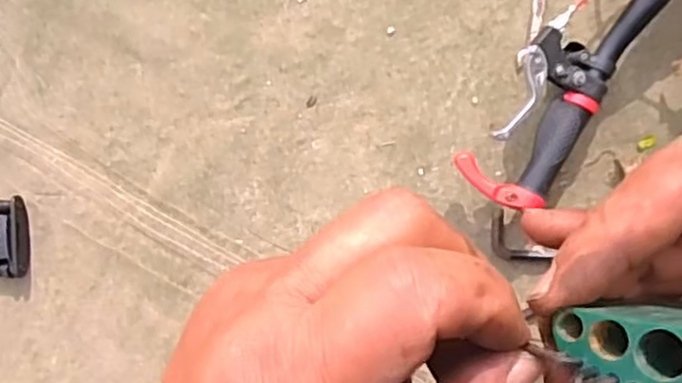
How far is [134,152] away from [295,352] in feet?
1.97

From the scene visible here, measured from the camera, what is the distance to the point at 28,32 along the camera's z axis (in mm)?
721

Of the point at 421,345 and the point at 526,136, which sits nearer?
the point at 421,345

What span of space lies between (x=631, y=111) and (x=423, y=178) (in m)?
0.20

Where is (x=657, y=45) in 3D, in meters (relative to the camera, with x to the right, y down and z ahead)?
(0.292, -0.134, 0.668)

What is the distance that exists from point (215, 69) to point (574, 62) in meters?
0.34

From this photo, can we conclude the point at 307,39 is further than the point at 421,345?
Yes

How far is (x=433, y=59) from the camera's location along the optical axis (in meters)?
0.69

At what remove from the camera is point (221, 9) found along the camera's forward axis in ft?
2.32

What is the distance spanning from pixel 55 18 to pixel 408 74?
375 mm

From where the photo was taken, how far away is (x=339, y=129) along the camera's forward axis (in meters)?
0.70

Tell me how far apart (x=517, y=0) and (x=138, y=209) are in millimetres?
433

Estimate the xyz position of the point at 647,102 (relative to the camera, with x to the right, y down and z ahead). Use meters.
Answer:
(0.285, -0.082, 0.670)

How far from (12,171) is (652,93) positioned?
649 millimetres

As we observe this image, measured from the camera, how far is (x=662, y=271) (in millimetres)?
190

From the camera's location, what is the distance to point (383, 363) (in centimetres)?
14.9

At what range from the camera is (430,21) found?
2.265ft

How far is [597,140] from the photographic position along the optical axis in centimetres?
67.5

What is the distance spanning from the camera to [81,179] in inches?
28.15

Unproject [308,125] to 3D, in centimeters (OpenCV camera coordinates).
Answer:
(-3.5, -6.7, 70.2)

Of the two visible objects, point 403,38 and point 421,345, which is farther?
point 403,38
